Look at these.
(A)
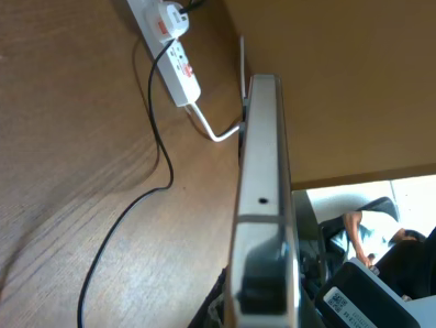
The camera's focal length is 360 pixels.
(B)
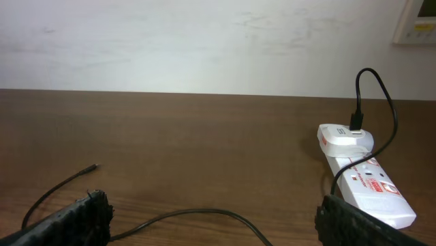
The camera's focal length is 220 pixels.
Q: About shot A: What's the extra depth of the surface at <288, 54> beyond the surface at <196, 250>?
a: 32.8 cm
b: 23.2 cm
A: a
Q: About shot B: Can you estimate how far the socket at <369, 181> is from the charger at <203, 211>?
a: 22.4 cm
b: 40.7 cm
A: a
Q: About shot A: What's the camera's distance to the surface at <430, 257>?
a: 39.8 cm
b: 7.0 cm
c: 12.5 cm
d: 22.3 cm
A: d
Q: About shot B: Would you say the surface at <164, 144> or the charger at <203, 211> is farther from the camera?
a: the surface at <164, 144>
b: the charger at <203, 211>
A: a
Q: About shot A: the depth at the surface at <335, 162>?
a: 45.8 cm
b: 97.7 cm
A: b
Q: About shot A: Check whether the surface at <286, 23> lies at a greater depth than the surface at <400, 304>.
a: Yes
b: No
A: a
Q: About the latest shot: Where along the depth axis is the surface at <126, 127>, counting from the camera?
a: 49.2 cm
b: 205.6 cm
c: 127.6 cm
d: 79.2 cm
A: a
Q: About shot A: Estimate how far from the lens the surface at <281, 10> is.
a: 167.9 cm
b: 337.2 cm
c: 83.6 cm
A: c
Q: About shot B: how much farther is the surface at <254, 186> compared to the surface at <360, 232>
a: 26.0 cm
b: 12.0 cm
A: a
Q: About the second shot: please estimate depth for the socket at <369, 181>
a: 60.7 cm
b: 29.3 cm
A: b
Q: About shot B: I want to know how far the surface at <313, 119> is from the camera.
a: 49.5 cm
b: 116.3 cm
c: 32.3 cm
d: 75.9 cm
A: a
